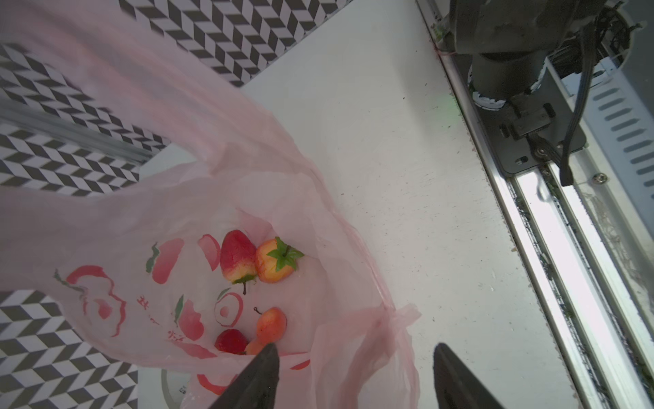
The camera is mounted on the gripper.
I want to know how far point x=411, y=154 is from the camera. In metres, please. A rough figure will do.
Approximately 0.29 metres.
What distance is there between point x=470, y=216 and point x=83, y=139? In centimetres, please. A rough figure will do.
80 centimetres
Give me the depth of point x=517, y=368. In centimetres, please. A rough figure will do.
Its depth is about 22 centimetres.
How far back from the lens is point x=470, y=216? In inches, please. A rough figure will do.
The camera is 10 inches from point x=470, y=216.
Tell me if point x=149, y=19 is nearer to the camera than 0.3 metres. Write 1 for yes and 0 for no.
0
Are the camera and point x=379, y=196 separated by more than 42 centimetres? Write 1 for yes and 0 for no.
0
